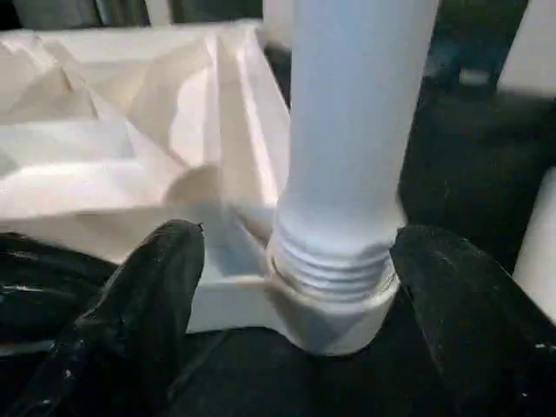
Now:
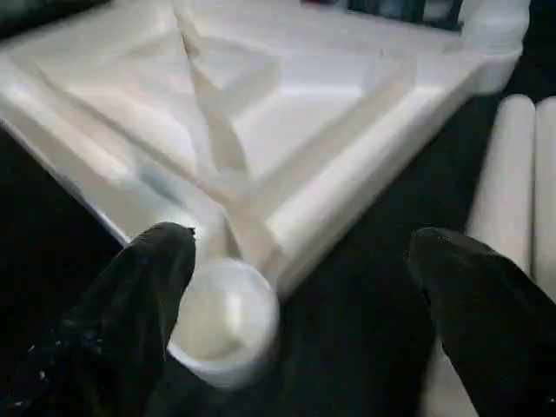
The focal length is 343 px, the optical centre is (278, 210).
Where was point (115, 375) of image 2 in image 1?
on the gripper
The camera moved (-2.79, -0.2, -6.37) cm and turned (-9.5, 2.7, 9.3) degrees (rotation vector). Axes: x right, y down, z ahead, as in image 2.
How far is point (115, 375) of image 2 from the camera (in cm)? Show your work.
In image 1: it moves with the camera, so can't triangulate
Estimated depth ~ 6.4 cm
